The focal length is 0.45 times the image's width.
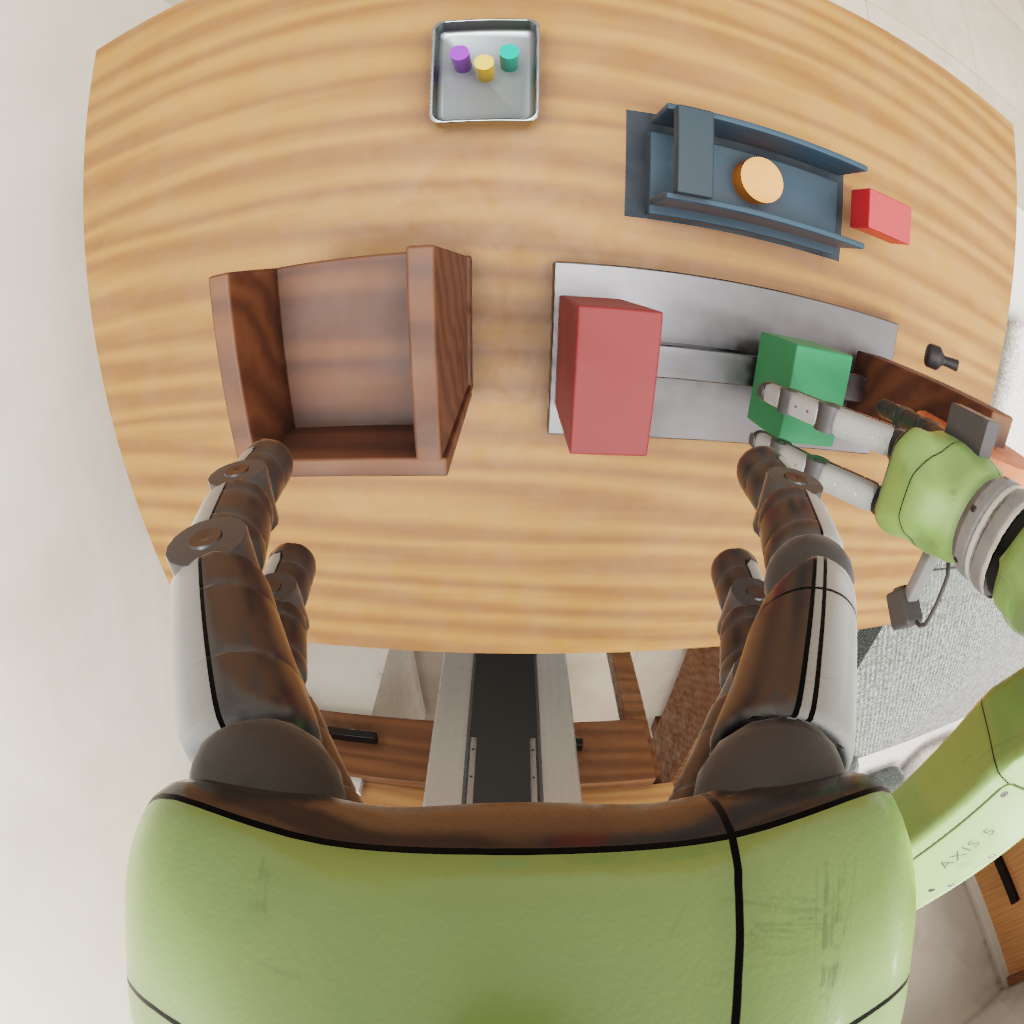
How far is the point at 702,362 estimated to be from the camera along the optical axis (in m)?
0.37

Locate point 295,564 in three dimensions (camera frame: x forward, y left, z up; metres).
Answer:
(0.132, 0.067, -0.016)

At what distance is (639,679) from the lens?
175.2 centimetres

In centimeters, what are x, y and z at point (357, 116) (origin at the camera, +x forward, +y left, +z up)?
(28.5, 13.7, 35.0)

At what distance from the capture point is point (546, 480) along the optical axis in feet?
1.53

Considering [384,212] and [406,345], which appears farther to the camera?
[384,212]

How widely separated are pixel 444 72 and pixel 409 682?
1.67 metres

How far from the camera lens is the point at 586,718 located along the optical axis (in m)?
1.88

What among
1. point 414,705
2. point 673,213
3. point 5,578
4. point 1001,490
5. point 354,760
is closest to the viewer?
point 1001,490

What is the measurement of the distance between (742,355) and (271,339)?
37.9cm

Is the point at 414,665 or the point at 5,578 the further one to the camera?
the point at 414,665

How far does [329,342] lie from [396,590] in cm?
33.6

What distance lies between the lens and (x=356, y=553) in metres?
0.51

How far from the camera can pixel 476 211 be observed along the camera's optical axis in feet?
1.11

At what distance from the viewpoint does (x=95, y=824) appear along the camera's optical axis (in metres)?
0.51

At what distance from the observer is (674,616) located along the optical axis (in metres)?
0.56

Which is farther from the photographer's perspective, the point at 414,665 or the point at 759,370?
the point at 414,665

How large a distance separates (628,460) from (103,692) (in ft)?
3.58

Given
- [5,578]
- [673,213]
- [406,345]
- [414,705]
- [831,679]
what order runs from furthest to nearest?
1. [414,705]
2. [5,578]
3. [673,213]
4. [406,345]
5. [831,679]

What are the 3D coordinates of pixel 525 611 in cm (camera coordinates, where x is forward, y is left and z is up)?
(55.5, -1.7, -12.2)

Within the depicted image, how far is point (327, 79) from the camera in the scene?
26.1cm

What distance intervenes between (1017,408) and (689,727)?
1.45 metres

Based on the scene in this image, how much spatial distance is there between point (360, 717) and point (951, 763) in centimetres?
117.0
